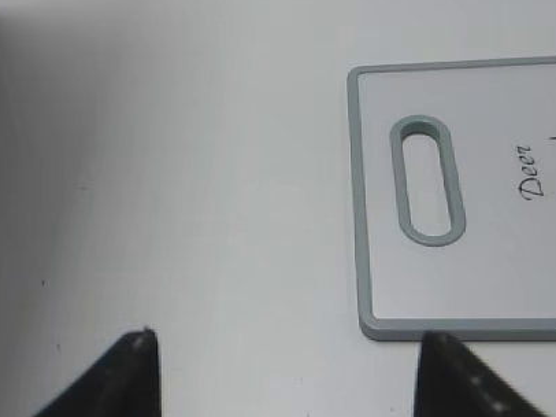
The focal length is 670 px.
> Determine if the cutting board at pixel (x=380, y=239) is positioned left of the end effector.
Nope.
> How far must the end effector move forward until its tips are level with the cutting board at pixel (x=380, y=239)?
About 277 mm along the axis.
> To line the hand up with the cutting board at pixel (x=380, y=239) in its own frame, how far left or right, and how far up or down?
Go 61 mm right and 94 mm down.
